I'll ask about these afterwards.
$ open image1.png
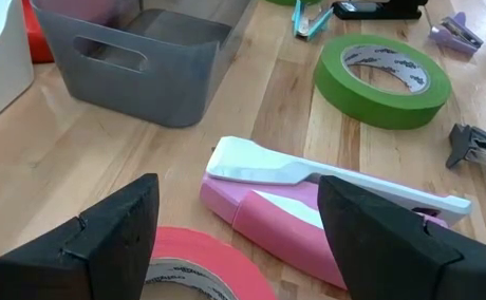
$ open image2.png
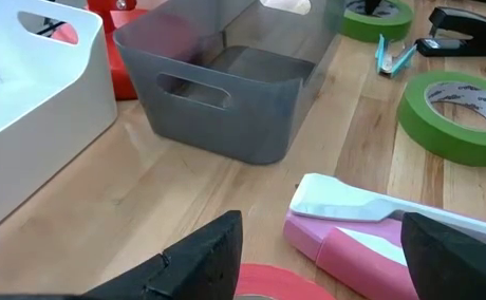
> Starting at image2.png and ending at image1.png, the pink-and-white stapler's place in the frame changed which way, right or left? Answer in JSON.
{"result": "left"}
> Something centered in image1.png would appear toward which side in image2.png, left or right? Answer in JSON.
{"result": "right"}
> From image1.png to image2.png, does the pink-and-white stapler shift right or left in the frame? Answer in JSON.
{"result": "right"}
